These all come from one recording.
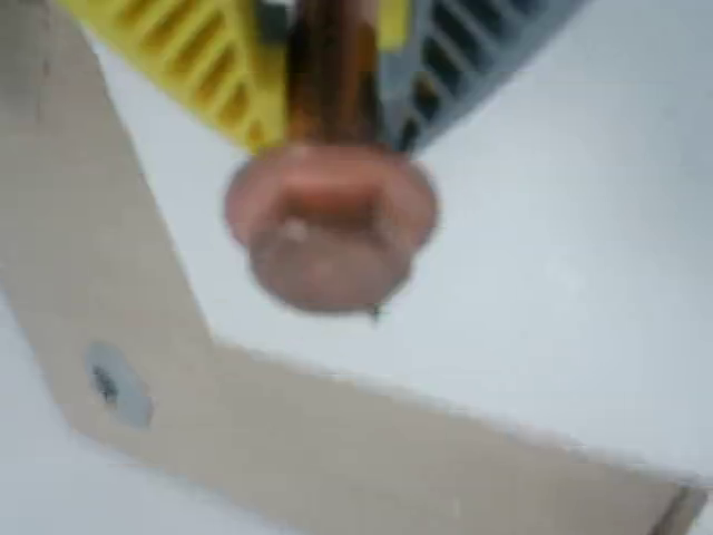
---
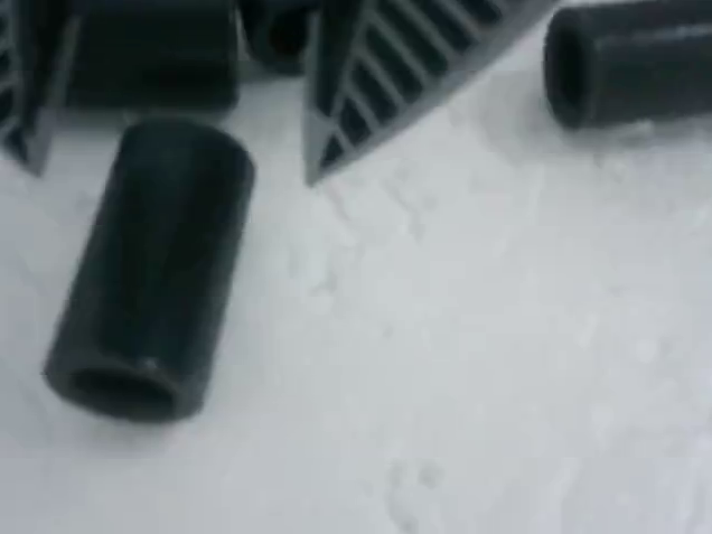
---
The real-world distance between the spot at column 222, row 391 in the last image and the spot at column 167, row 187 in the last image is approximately 7.7 cm.
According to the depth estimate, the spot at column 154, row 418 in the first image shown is 28.2 cm from the camera.
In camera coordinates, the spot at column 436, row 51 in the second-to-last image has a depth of 11.3 cm.
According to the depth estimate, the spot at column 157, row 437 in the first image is 28.9 cm from the camera.
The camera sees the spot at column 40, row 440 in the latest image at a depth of 18.6 cm.
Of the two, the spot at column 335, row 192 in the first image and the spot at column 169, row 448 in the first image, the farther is the spot at column 169, row 448 in the first image.
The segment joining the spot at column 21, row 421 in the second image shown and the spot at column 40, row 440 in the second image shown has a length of 1.0 cm.
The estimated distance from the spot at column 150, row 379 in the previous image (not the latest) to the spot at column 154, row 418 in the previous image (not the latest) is 2.8 cm.
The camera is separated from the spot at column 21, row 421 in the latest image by 18.4 cm.
